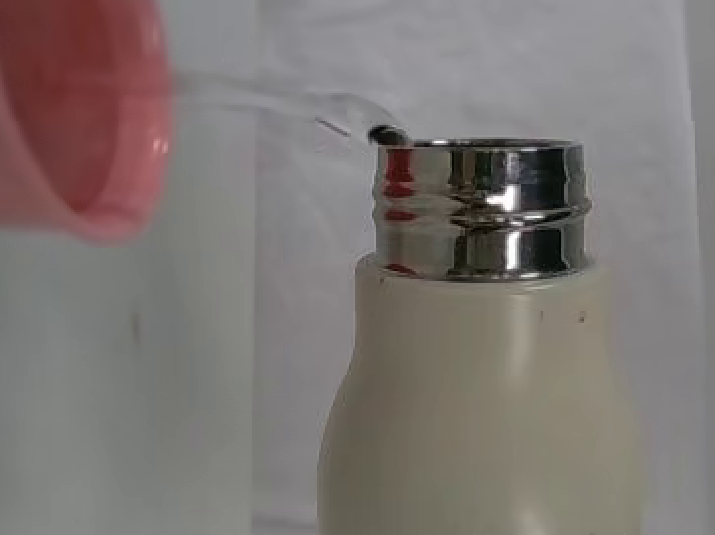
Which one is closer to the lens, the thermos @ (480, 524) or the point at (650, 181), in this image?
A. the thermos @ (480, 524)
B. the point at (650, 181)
A
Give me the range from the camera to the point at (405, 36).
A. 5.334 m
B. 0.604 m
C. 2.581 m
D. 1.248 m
B
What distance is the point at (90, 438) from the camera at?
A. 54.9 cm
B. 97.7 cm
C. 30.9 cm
C
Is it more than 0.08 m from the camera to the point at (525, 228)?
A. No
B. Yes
B
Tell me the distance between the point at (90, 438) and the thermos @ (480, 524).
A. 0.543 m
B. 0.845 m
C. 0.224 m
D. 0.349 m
C
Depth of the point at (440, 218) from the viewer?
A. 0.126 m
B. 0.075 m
A
